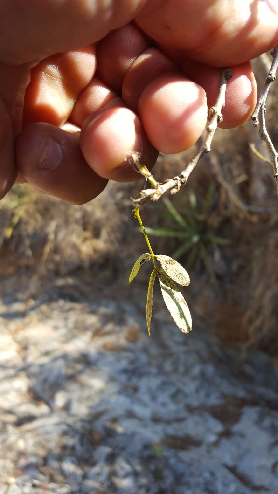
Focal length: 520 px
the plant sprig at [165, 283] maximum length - 3.7 centimetres
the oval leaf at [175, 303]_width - 0.5 centimetres
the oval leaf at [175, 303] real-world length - 1.9 centimetres
